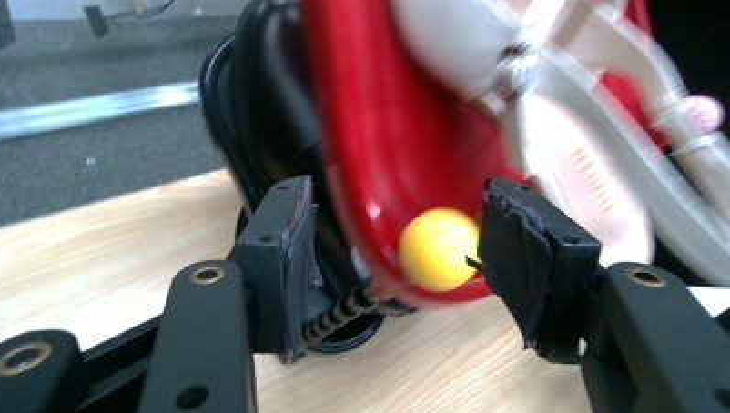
Prompt: Depth estimate for the yellow ball knob at <439, 250>, please. Measure in cm. Roughly is fine. Return JSON.
Response: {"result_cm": 15}

Prompt: What is the depth value of the shelf sandal at <574, 128> (cm)? Roughly is fine. Return JSON.
Response: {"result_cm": 15}

Prompt: Nearer to camera: pixel <628, 266>, or pixel <683, 393>? Return JSON.
Response: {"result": "pixel <683, 393>"}

Prompt: Estimate how far the shelf sandal at <574, 128> lies from pixel <556, 79> in the physical scene. Measure in cm. Roughly is fine. Return JSON.
Response: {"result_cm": 2}

Prompt: i need the depth for pixel <86, 108>
Measure in cm. Roughly is fine. Return JSON.
Response: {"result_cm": 116}

Prompt: Pixel <556, 79> or pixel <181, 111>, farther from camera? Return JSON.
Response: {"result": "pixel <181, 111>"}

Prompt: i need the depth for pixel <113, 15>
Measure in cm. Roughly is fine. Return JSON.
Response: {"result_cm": 135}

Prompt: Estimate the true distance between the yellow ball knob at <439, 250> and pixel <628, 266>. Measure in cm. Roughly is fine. Return JSON.
Response: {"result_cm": 8}

